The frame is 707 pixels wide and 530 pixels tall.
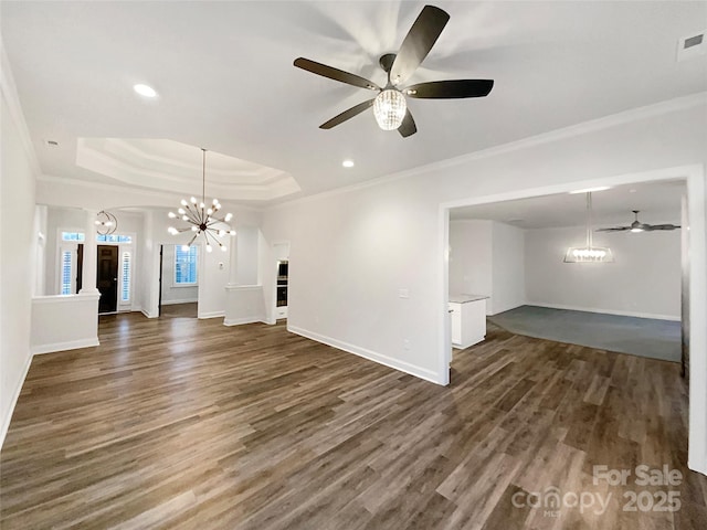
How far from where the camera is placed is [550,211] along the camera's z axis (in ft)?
23.5

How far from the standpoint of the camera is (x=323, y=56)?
2002 mm

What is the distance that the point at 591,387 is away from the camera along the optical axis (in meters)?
3.87

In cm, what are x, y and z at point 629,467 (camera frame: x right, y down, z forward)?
(224, 165, 235)

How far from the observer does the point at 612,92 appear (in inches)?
90.8

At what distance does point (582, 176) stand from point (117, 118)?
4.66m

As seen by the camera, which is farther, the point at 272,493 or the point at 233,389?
the point at 233,389

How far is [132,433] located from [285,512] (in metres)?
1.84

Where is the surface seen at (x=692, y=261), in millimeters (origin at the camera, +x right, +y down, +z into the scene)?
(2722, -31, 2318)

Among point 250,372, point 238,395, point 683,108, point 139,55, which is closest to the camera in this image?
point 139,55

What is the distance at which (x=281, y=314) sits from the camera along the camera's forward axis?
27.3 feet

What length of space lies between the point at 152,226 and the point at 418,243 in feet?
26.0

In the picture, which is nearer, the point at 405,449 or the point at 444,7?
the point at 444,7

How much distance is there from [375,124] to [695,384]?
3549 mm

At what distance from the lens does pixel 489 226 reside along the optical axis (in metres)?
8.73

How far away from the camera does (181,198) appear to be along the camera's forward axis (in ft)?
20.3

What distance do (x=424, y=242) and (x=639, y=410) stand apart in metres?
3.08

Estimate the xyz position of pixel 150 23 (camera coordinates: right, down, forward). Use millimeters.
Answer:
(-1193, -1421, 1697)

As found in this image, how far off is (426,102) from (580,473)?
3.29m

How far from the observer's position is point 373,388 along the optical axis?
3771 millimetres

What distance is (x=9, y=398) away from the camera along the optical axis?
2990mm

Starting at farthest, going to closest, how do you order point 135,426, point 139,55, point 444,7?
1. point 135,426
2. point 139,55
3. point 444,7

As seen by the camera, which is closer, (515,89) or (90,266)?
(515,89)
